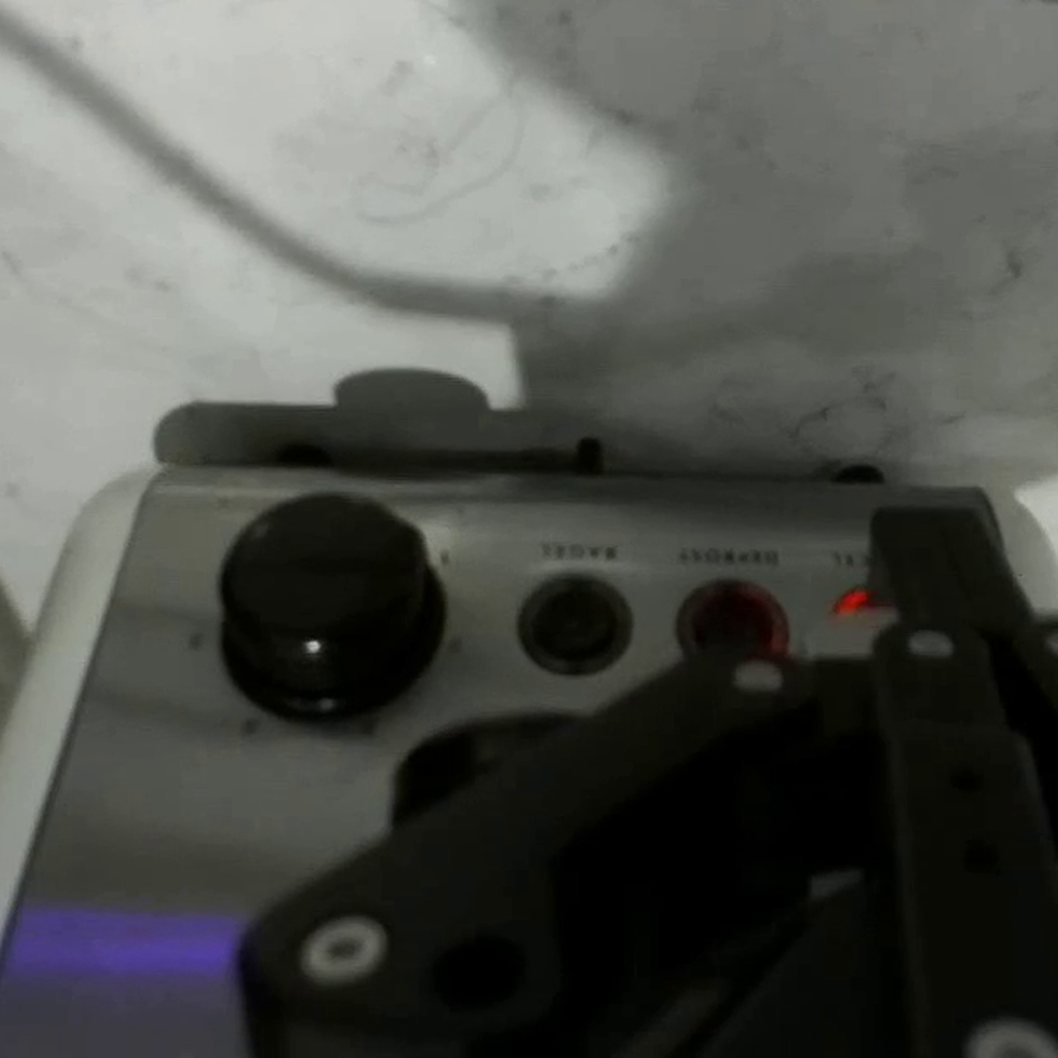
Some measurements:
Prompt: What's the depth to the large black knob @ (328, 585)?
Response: About 17.1 centimeters.

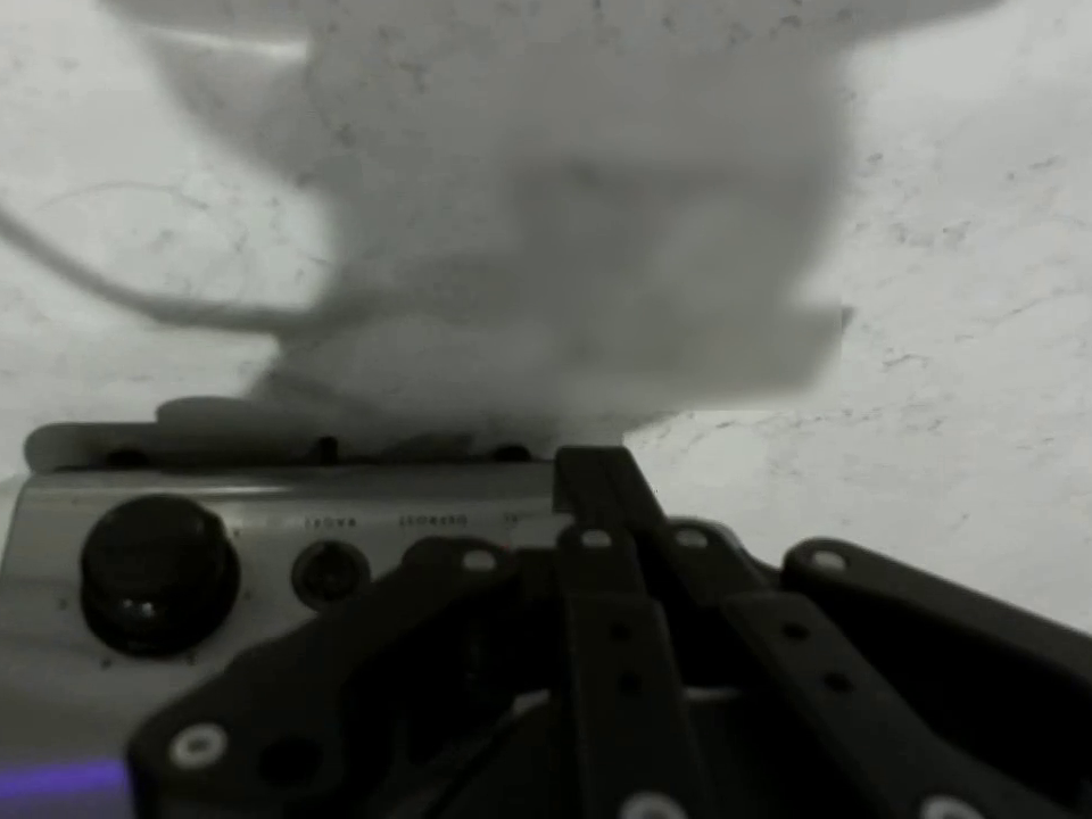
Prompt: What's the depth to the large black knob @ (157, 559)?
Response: About 15.8 centimeters.

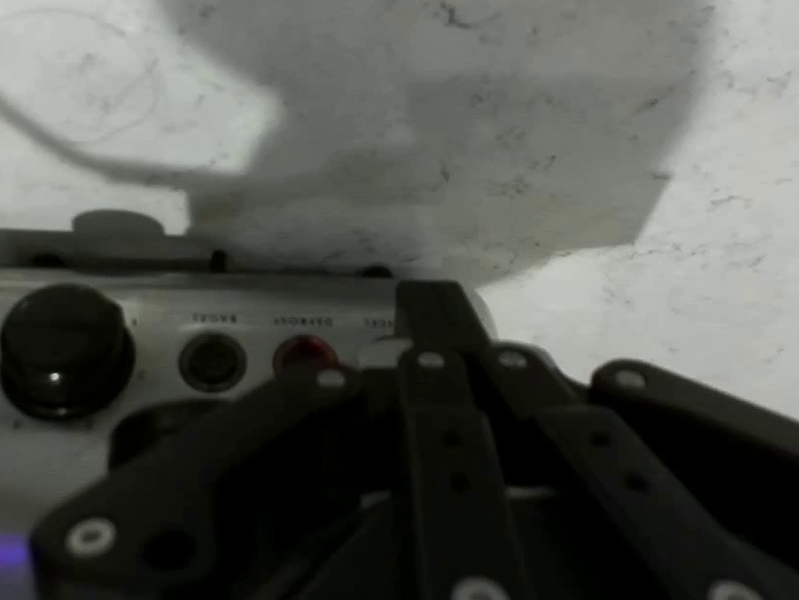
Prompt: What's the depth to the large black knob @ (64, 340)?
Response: About 15.6 centimeters.

